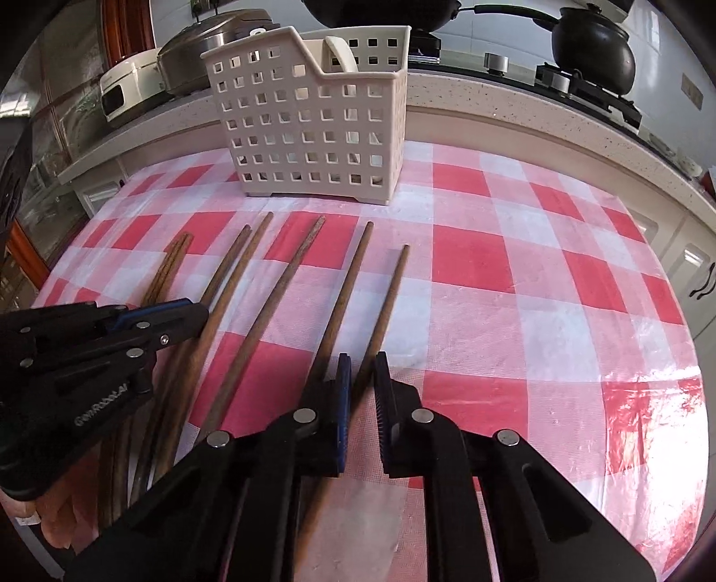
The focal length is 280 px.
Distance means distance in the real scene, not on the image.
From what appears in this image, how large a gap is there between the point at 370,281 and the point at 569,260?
163 mm

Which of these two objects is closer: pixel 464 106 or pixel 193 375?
pixel 193 375

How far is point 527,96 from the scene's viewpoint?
19.8 cm

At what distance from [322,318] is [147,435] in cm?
12.5

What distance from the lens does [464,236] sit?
19.1cm

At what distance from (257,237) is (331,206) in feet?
0.215

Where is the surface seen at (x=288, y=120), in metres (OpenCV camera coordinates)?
(-0.053, -0.131, 0.170)

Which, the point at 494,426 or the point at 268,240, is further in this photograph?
the point at 268,240

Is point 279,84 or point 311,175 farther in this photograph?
point 311,175

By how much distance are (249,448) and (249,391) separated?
6.2 centimetres

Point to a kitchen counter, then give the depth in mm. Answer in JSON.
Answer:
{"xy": [515, 108], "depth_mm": 213}

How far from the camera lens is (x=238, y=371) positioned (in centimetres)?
13.0

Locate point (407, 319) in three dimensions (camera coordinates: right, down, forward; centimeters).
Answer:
(2.6, 1.3, 14.9)

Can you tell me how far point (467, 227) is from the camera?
0.197 metres

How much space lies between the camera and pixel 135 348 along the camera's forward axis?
0.255ft

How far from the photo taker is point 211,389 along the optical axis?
0.125 meters

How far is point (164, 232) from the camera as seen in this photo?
22.1cm

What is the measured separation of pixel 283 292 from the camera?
16.3 centimetres
